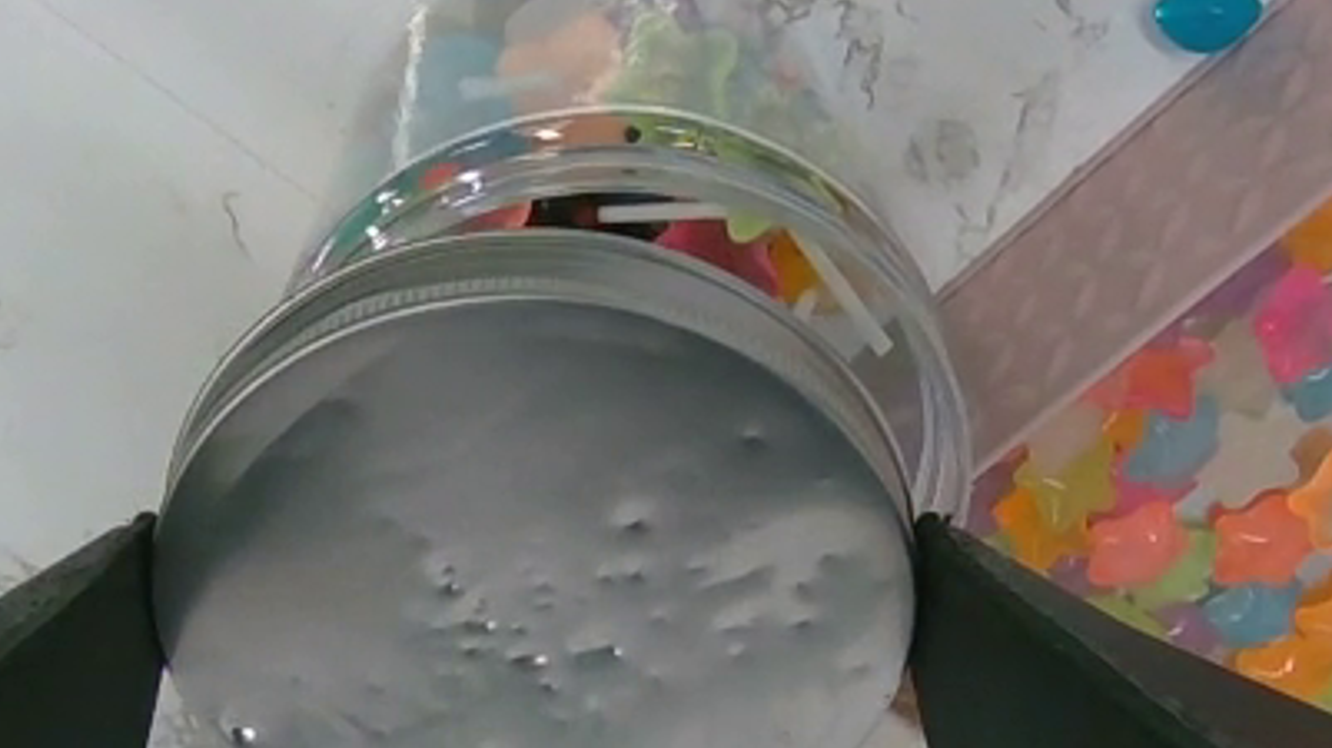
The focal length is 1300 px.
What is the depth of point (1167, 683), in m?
0.097
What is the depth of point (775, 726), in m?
0.149
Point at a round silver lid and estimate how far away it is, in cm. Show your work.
Location: (533, 566)
Edge pixels: (157, 553), (908, 553)
Apparent size = 908 − 157 = 751 px
Actual size ≈ 8.0 cm
Depth = focal length × actual size / apparent size = 1300 × 8.0 / 751 = 13.8 cm
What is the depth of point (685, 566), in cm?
13.9
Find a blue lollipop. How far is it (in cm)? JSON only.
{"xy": [1210, 8], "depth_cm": 20.9}
